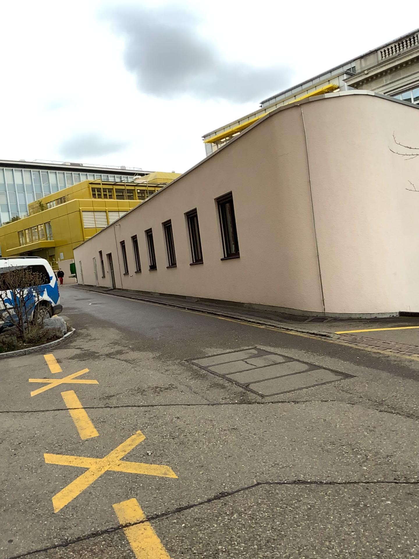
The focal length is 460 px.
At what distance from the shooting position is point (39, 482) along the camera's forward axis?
319 cm

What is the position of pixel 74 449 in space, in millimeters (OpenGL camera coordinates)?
(-1076, -1412, -3713)

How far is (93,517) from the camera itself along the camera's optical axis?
2.67 meters

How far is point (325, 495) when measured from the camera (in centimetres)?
270

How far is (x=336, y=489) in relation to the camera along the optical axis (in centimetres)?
276

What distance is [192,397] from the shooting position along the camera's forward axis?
4.78m

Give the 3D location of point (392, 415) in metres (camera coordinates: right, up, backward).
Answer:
(1.53, -1.18, -3.86)

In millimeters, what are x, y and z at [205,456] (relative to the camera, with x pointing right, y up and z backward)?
(-25, -1329, -3369)

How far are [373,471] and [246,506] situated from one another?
87cm

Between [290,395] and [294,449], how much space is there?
1.27 meters

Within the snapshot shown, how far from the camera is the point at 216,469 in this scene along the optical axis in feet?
10.3

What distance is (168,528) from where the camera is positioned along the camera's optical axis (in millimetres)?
2506

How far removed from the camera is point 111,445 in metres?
3.75

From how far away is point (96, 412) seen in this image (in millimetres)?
4465
